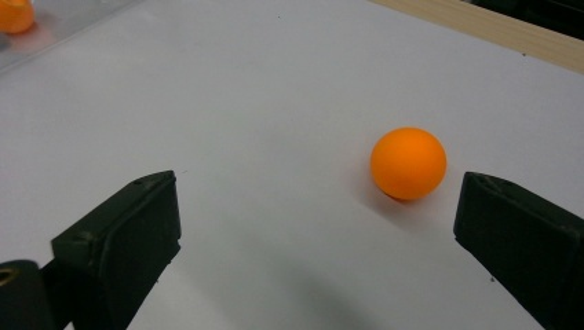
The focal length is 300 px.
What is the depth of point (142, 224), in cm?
6.8
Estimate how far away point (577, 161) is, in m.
0.186
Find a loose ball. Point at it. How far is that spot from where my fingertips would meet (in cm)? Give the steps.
Where the fingertips would meet: at (315, 182), depth ≈ 11.2 cm
Loose ball: at (409, 164), depth ≈ 14.9 cm
Ahead = object depth - fingertip depth = 14.9 - 11.2 = 3.7 cm
Right of the fingertips ≈ 5.0 cm
Down from the fingertips ≈ -0.7 cm
Straight-line distance = √(ahead² + right² + down²) = √(3.7² + 5.0² + (-0.7)²) = 6.3 cm
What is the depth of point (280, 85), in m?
0.227
